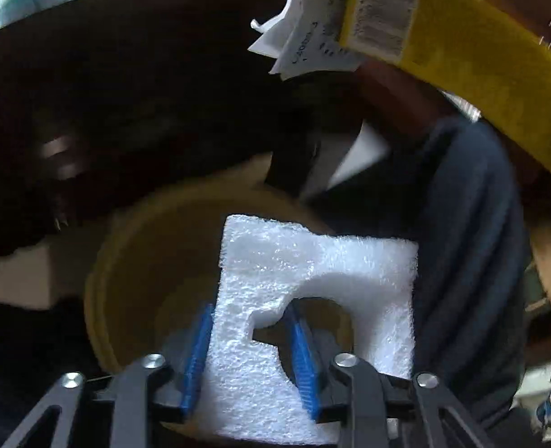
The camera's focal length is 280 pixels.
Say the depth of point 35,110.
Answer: 6.0 in, roughly.
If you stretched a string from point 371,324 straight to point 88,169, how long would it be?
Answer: 10.8 in or so.
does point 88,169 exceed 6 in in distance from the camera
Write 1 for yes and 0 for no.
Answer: 1
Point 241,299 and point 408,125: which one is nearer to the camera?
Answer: Closer: point 241,299
